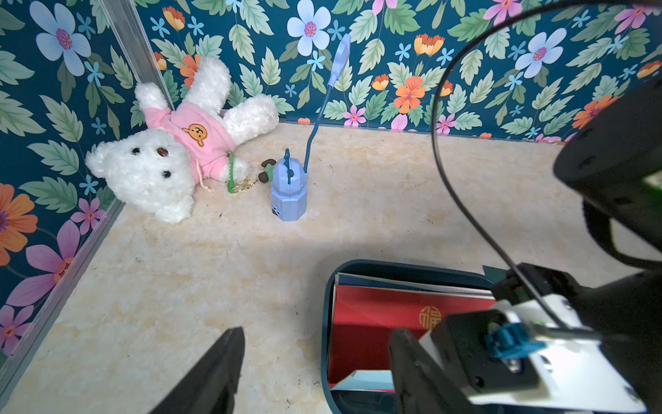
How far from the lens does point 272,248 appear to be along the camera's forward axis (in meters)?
0.37

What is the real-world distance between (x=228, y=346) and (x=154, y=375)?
283 mm

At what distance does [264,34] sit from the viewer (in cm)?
47.7

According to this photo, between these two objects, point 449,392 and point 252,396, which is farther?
point 252,396

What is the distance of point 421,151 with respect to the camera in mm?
563

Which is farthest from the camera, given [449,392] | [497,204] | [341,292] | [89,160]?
[497,204]

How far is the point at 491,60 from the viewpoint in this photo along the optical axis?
1.679ft

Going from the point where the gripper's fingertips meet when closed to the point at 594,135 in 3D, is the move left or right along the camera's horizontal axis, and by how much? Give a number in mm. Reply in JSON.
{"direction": "right", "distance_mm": 108}

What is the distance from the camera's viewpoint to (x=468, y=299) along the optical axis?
26.2 centimetres

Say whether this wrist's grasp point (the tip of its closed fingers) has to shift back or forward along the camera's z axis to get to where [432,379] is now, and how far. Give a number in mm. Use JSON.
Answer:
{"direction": "back", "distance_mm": 26}

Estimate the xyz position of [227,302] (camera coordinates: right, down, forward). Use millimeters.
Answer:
(-130, 123, 321)

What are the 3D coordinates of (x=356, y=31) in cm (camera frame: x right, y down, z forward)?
(7.2, -33.8, 47.5)

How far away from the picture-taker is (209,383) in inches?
2.67

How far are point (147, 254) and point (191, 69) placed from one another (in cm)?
39.9

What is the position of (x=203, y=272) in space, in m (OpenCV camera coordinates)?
(-0.175, 0.090, 0.343)

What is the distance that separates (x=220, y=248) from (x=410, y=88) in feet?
1.75

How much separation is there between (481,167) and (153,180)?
2.165ft

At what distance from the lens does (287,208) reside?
15.09 inches

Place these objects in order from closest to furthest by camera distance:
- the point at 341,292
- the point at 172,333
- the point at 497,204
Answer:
the point at 341,292 < the point at 172,333 < the point at 497,204

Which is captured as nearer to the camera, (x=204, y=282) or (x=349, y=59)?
(x=204, y=282)

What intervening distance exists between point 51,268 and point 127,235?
0.10 m

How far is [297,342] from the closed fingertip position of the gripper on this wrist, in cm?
23.5

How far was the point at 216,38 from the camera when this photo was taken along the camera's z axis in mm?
482

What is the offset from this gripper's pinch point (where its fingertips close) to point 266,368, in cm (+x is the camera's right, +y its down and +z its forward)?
(-6.6, 13.2, 18.4)

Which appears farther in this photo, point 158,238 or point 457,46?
point 457,46

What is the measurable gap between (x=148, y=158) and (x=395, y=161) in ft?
1.52

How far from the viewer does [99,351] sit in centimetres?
27.8
